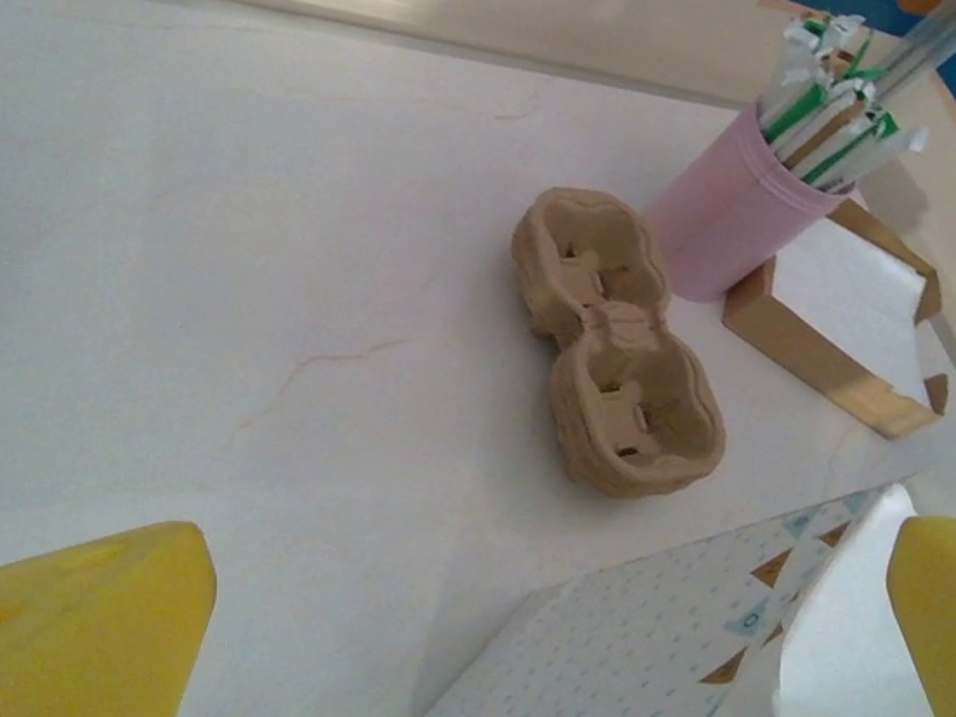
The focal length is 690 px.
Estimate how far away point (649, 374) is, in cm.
47.3
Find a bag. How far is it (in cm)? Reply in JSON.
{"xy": [677, 648], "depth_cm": 20.2}
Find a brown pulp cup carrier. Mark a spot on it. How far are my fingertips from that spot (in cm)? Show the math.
Where the fingertips would meet: pixel (550, 553), depth ≈ 9.4 cm
Brown pulp cup carrier: pixel (616, 346), depth ≈ 44.2 cm
Forward = object depth - fingertip depth = 44.2 - 9.4 = 34.8 cm
Right of the fingertips ≈ 4.9 cm
Down from the fingertips ≈ -0.5 cm
Distance = √(forward² + right² + down²) = √(34.8² + 4.9² + (-0.5)²) = 35.1 cm
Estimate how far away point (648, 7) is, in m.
0.679
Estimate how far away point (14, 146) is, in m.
0.395
